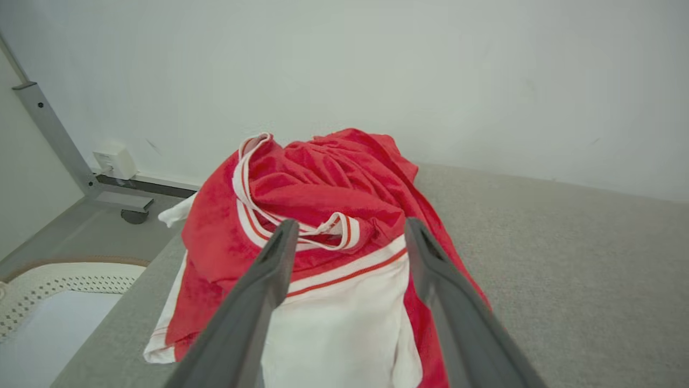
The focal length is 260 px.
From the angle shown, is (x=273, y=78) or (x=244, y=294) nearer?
(x=244, y=294)

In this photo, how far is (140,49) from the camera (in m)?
0.55

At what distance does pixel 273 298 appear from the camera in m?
0.08

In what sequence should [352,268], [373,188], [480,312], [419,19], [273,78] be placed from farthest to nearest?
[273,78] > [419,19] > [373,188] > [352,268] > [480,312]

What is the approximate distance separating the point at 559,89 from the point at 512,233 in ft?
1.11

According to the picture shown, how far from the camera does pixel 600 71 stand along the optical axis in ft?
1.29

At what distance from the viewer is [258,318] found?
0.220 ft

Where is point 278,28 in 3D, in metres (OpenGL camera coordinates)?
(-0.116, 0.284, -0.469)

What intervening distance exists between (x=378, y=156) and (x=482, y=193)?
0.12 meters

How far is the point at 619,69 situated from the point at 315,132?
20.84 inches

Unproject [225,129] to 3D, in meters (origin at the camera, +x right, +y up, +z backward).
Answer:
(-0.280, 0.135, -0.627)

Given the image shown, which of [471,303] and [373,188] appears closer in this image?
[471,303]

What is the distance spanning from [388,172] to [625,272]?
0.695 ft

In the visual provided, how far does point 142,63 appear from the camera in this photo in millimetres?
573

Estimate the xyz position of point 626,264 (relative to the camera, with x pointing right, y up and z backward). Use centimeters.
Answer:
(24.1, -6.7, -21.1)

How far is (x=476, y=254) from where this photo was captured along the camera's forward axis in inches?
8.70

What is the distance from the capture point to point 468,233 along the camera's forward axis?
0.790 feet

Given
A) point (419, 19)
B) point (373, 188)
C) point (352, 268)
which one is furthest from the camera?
point (419, 19)

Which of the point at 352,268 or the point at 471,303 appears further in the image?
the point at 352,268

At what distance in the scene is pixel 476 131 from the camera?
1.619 feet

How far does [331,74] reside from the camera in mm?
495

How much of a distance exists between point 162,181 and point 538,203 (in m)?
0.91

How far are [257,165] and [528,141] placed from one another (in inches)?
19.66
